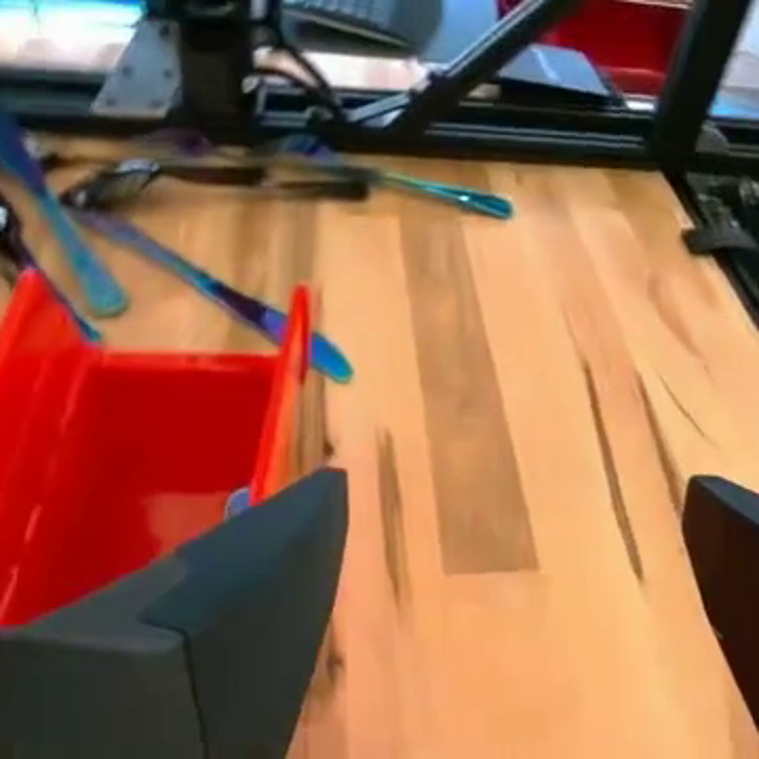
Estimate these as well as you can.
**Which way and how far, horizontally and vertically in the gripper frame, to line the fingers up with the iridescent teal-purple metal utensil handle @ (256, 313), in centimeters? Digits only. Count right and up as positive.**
[-12.9, -4.0]

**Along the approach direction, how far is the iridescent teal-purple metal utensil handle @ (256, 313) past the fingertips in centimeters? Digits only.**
29.1

